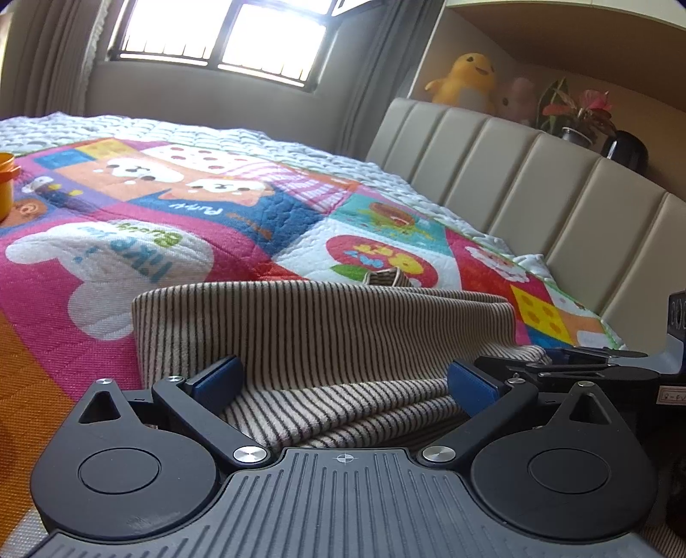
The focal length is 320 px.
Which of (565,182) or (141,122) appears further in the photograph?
(141,122)

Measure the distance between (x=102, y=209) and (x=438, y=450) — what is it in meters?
0.342

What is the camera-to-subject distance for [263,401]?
0.392ft

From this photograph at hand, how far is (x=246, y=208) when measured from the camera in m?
0.331

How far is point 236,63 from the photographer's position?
153.3 centimetres

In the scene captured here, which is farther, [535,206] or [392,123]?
[392,123]

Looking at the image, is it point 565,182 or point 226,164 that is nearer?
point 226,164

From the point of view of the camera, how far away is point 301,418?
11.2 cm

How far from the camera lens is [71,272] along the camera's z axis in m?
0.147

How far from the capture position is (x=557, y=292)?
0.486 meters

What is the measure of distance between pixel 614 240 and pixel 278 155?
2.721 feet

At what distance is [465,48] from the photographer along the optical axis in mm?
1108

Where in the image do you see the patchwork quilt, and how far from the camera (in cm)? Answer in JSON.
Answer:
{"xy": [129, 241], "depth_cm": 19.2}

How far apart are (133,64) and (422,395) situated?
2099 mm

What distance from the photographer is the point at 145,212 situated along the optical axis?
25.9 centimetres

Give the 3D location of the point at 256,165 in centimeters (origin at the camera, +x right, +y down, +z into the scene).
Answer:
(-16.2, -21.5, 54.5)

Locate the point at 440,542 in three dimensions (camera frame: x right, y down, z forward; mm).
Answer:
(15, 42, 37)

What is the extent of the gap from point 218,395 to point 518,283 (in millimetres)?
477
